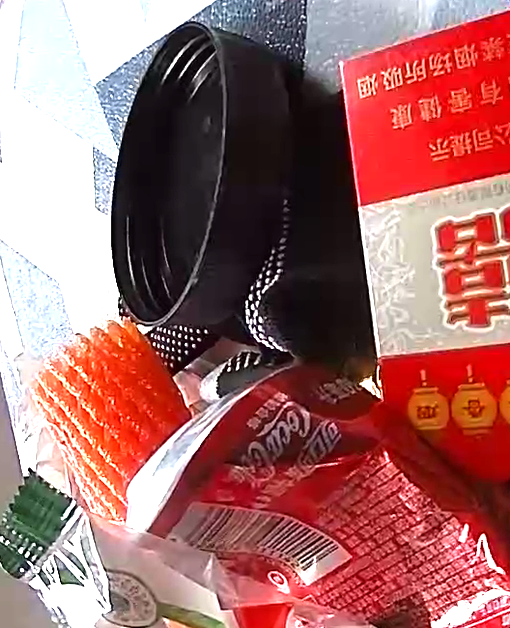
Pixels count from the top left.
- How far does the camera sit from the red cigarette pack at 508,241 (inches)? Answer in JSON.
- {"value_in": 3.7}
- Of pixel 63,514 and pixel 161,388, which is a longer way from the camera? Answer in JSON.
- {"value": "pixel 161,388"}
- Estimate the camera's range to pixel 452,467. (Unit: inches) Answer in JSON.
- {"value_in": 4.0}
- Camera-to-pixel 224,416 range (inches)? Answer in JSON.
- {"value_in": 4.3}
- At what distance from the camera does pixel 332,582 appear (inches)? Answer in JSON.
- {"value_in": 4.0}
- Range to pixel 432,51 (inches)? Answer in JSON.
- {"value_in": 4.0}
